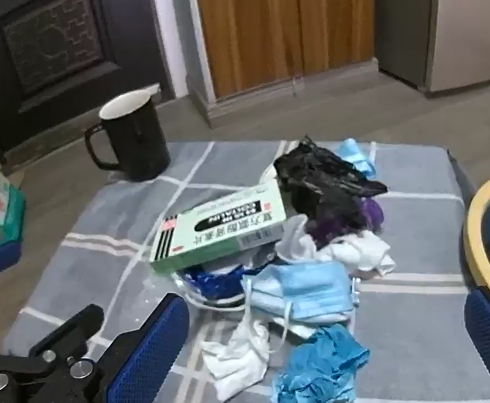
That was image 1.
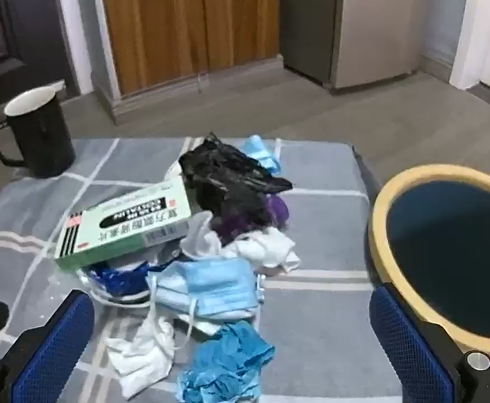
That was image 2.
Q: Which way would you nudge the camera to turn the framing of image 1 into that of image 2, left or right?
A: right
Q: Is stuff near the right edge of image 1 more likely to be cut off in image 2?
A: no
